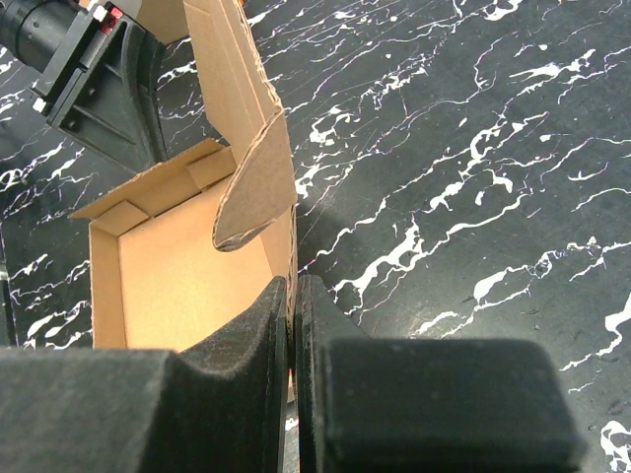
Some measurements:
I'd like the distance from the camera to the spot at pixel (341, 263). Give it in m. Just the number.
0.28
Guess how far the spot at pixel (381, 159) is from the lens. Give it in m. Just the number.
0.31
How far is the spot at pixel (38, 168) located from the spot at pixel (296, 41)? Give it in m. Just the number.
0.31
